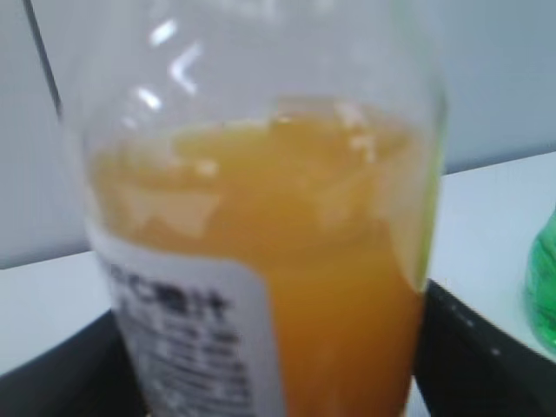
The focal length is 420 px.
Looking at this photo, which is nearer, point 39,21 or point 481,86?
point 39,21

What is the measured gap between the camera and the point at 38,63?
181 millimetres

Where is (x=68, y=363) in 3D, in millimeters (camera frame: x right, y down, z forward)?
(-38, 30, 76)

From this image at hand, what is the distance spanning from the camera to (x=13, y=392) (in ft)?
0.218

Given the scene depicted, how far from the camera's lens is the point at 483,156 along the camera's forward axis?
27.6cm

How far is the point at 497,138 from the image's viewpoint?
0.273 metres

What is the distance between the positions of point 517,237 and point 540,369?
0.134m

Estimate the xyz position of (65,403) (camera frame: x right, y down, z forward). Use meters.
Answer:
(-0.033, 0.032, 0.066)

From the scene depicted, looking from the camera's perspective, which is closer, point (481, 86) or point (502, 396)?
point (502, 396)

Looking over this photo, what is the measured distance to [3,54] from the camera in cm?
17.4

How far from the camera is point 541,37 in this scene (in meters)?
0.245

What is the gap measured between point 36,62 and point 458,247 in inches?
7.73

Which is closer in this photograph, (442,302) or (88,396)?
(88,396)

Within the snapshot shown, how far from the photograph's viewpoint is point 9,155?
192 mm

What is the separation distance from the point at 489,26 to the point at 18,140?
248 millimetres

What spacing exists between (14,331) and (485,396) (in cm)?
14.6

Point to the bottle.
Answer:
[287,261]

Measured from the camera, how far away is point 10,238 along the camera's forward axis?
0.670ft
